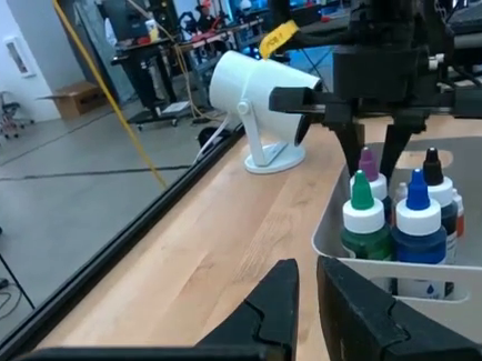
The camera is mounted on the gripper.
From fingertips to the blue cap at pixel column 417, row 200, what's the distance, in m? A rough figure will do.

approx 0.15 metres

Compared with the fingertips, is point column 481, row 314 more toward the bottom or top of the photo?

Point column 481, row 314 is nearer the bottom of the photo than the fingertips.

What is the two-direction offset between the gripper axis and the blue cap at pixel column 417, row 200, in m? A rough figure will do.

The gripper should go 0.08 metres right and 0.02 metres down.

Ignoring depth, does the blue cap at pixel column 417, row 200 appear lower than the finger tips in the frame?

No.

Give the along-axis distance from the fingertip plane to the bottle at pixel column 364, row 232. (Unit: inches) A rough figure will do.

Looks like 5 inches.

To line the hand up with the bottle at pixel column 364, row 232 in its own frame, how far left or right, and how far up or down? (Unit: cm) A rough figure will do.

To line the gripper up with the bottle at pixel column 364, row 232 in its own frame, it should move 5 centimetres right and 4 centimetres down.

